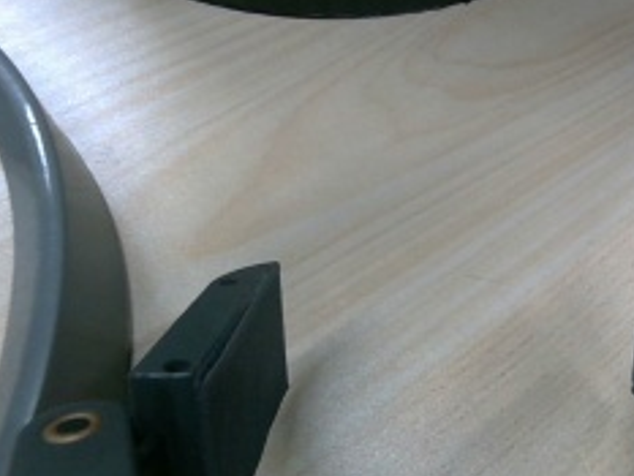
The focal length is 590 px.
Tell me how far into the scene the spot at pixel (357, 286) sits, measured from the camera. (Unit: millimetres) 127mm
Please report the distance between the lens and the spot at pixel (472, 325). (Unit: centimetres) 11.9cm
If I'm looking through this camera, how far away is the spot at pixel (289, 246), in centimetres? 13.5cm
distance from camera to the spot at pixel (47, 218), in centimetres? 11.6cm
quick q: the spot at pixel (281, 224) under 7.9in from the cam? yep
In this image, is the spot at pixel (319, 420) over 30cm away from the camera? nope
